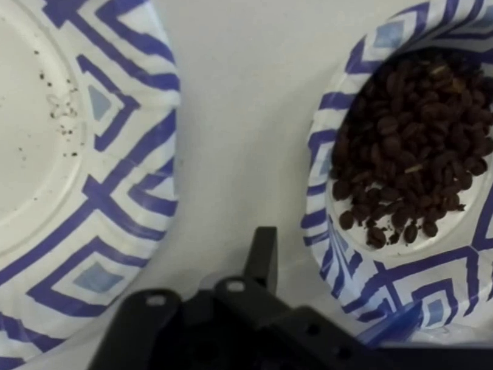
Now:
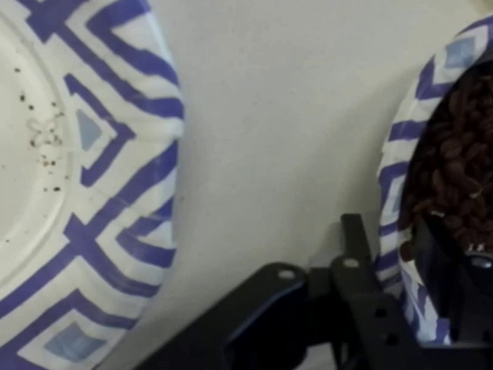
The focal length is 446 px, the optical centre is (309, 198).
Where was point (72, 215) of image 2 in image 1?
[89, 176]
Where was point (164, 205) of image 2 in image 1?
[166, 163]
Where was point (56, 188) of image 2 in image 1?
[74, 153]
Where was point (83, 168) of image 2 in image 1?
[96, 136]
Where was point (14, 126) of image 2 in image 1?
[36, 100]
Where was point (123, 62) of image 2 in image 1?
[128, 44]
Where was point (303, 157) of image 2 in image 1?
[287, 123]
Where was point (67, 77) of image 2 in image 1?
[80, 58]
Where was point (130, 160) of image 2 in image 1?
[136, 127]
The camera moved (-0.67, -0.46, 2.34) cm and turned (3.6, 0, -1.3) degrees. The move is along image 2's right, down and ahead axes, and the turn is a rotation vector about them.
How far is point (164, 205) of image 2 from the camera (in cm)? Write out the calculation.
In image 1: (166, 163)
Lens distortion: small
Without the rotation = (166, 163) rotated by (-3.6, 0, 1.3) degrees = (167, 188)
Disparity in y = 188 - 205 = -17 px
Pixels from centre = 188 - 198 = -10 px
Depth = (focal length * move down - pixels from centre * move ahead) / disparity = (446 * (-0.46) - (-10) * 2.34) / (-17) = (-205.16 - (-23.4)) / (-17) = -181.76 / (-17) = 10.7 cm
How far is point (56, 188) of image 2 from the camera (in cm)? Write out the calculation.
In image 1: (74, 153)
Lens distortion: small
Without the rotation = (74, 153) rotated by (-3.6, 0, 1.3) degrees = (76, 176)
Disparity in x = 76 - 56 = 20 px
Pixels from centre = 76 - 309 = -233 px
Depth = (focal length * move right - pixels from centre * move ahead) / disparity = (446 * (-0.67) - (-233) * 2.34) / 20 = (-298.82 - (-545.22)) / 20 = 246.4 / 20 = 12.3 cm
